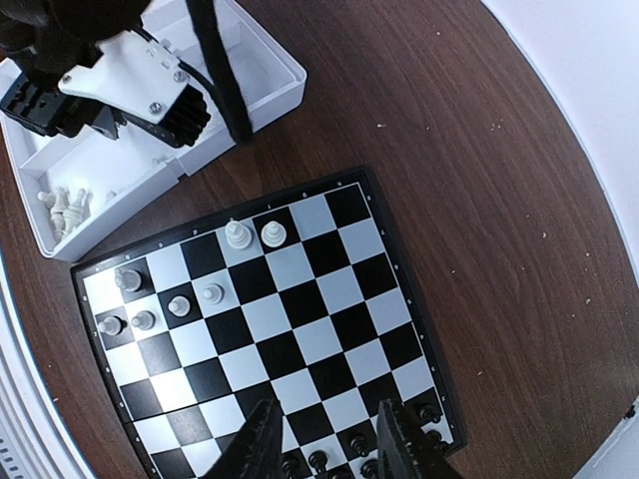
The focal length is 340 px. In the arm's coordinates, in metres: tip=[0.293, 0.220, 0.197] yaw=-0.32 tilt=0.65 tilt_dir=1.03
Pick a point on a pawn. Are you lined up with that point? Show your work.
Pawn: at (143, 319)
Where the gripper would land, going straight down: (294, 353)
Offset right in the image: about -0.119 m
Offset up in the image: about 0.024 m
Image right, in the arm's axes = (cos(yaw), sin(yaw)) = (cos(-0.32), sin(-0.32)) = (0.949, -0.315)
Image up, in the arm's axes = (-sin(yaw), cos(yaw)) = (0.315, 0.949)
Move = offset right * image right + offset up * image up = -0.119 * (0.949, -0.315) + 0.024 * (0.315, 0.949) = (-0.105, 0.060) m
Goal = tip + move = (0.293, 0.220) + (-0.105, 0.060) = (0.188, 0.280) m
Length of the move = sqrt((-0.105)^2 + 0.060^2) = 0.121 m
Lined up (within 0.02 m)? 0.121 >= 0.02, so no
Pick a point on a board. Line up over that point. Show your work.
Board: at (318, 326)
Where the gripper would land, going straight down: (294, 353)
Offset right in the image: about 0.019 m
Offset up in the image: about 0.022 m
Image right, in the arm's axes = (cos(yaw), sin(yaw)) = (cos(-0.32), sin(-0.32)) = (0.949, -0.315)
Image up, in the arm's axes = (-sin(yaw), cos(yaw)) = (0.315, 0.949)
Move = offset right * image right + offset up * image up = 0.019 * (0.949, -0.315) + 0.022 * (0.315, 0.949) = (0.025, 0.015) m
Goal = tip + move = (0.293, 0.220) + (0.025, 0.015) = (0.318, 0.235) m
Length of the move = sqrt(0.025^2 + 0.015^2) = 0.029 m
Lined up already (within 0.02 m)? 0.029 >= 0.02, so no
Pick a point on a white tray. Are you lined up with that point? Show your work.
White tray: at (136, 167)
Where the gripper would land, going straight down: (294, 353)
Offset right in the image: about -0.147 m
Offset up in the image: about 0.158 m
Image right, in the arm's axes = (cos(yaw), sin(yaw)) = (cos(-0.32), sin(-0.32)) = (0.949, -0.315)
Image up, in the arm's axes = (-sin(yaw), cos(yaw)) = (0.315, 0.949)
Move = offset right * image right + offset up * image up = -0.147 * (0.949, -0.315) + 0.158 * (0.315, 0.949) = (-0.090, 0.196) m
Goal = tip + move = (0.293, 0.220) + (-0.090, 0.196) = (0.203, 0.416) m
Length of the move = sqrt((-0.090)^2 + 0.196^2) = 0.216 m
Lined up (within 0.02 m)? 0.216 >= 0.02, so no
